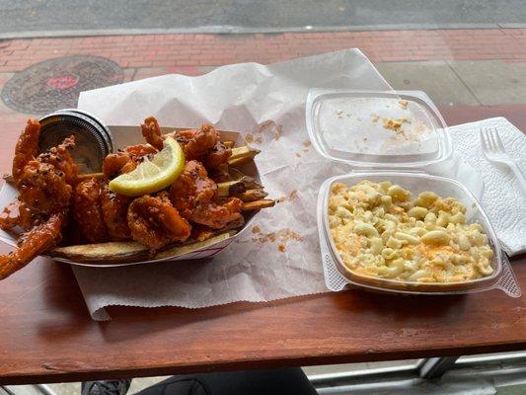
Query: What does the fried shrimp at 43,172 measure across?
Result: 43 mm
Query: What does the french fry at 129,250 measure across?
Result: 14 mm
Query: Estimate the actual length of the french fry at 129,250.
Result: 127 mm
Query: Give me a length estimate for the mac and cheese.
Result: 124 mm
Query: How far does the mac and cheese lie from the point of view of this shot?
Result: 579 mm
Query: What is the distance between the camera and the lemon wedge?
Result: 549 mm
